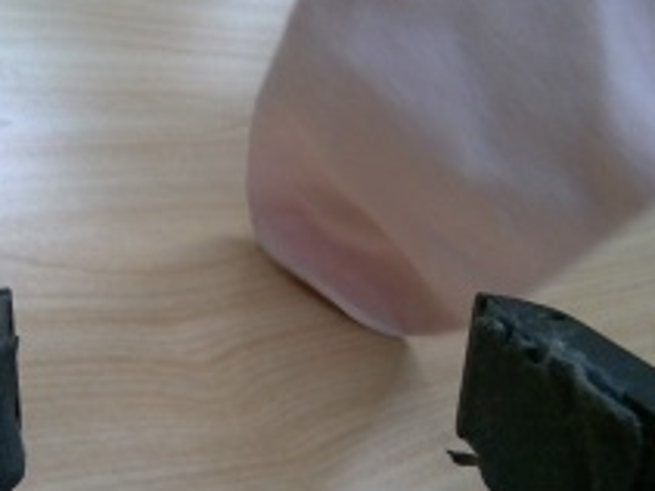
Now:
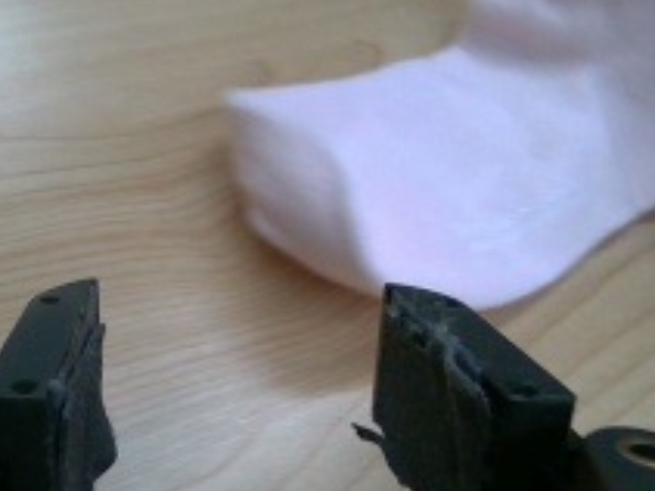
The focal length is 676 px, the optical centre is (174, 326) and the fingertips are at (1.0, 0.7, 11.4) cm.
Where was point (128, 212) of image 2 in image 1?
[136, 341]
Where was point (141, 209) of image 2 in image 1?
[147, 339]
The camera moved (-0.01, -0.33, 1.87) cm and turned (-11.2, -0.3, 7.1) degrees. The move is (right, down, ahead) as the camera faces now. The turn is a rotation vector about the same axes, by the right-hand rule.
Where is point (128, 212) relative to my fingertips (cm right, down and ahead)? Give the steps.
Same point in image 1: (136, 341)
Lens distortion: small
With the camera's turn undone = (136, 341) rotated by (11.2, 0.3, -7.1) degrees = (133, 213)
Disparity in x = 133 − 128 = 5 px, too small to triangulate
Estimated depth ≈ 15.6 cm
Right of the camera = (x − centre x) × depth / focal length = (128 − 174) × 15.6 / 676 = -1.1 cm
Down from the camera = (y − centre y) × depth / focal length = (212 − 326) × 15.6 / 676 = -2.6 cm
From the fingertips = (right, down, depth) − fingertips = (-1.1, -2.6, 15.6) − (1.0, 0.7, 11.4) = (-2.1, -3.3, 4.2) cm
Between the fingers? no
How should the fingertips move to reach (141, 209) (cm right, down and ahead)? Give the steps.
Same point in image 1: (147, 339)
Lens distortion: small
With the camera's turn undone = (147, 339) rotated by (11.2, 0.3, -7.1) degrees = (144, 209)
Disparity in x = 144 − 141 = 3 px, too small to triangulate
Estimated depth ≈ 15.7 cm
Right of the camera = (x − centre x) × depth / focal length = (141 − 174) × 15.7 / 676 = -0.8 cm
Down from the camera = (y − centre y) × depth / focal length = (209 − 326) × 15.7 / 676 = -2.7 cm
From the fingertips = (right, down, depth) − fingertips = (-0.8, -2.7, 15.7) − (1.0, 0.7, 11.4) = (-1.8, -3.4, 4.3) cm
Between the fingers? no
